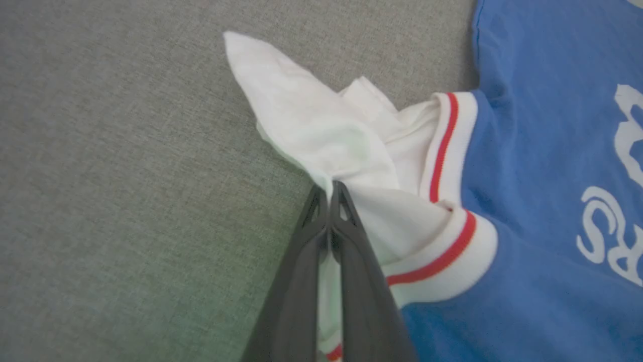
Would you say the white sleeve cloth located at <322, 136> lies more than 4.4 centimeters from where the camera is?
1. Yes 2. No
1
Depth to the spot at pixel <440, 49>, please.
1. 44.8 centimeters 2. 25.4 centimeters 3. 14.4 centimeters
3
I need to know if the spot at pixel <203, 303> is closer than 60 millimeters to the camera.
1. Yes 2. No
2
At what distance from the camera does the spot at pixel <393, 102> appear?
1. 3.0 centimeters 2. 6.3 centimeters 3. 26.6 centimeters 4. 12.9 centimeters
4
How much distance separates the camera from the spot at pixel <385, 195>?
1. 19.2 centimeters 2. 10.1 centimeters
2
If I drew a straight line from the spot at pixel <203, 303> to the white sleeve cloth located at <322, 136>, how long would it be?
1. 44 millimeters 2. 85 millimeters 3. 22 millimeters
2
